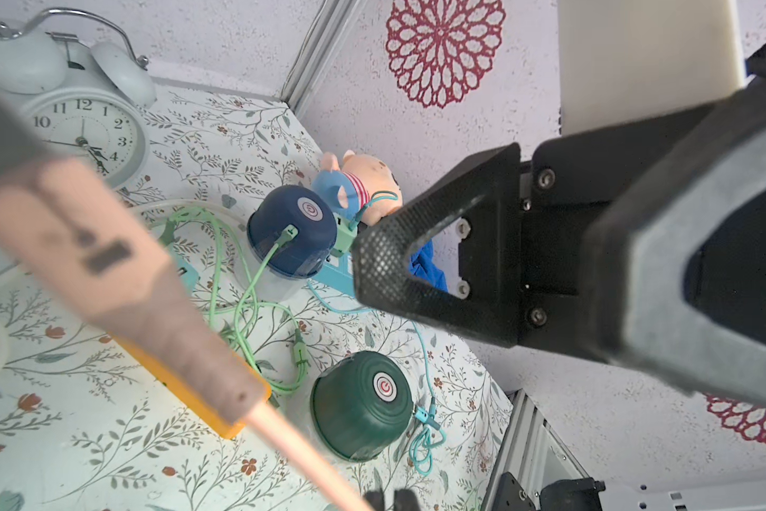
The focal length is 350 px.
### To slide the alarm clock horizontally in the image until it touches the dark green grinder, which way does the alarm clock move, left or right?
A) left
B) right
B) right

### With x increasing toward the image's left edge, which of the alarm clock or the dark green grinder has the larger x?
A) the dark green grinder
B) the alarm clock
B) the alarm clock

### Turn the image a quarter turn anticlockwise: which of the dark green grinder or the alarm clock is then nearer the left-hand edge?
A) the alarm clock
B) the dark green grinder
A) the alarm clock

### Which is nearer to bumping into the top border of the picture: the dark green grinder or the alarm clock?
A) the alarm clock
B) the dark green grinder
A) the alarm clock

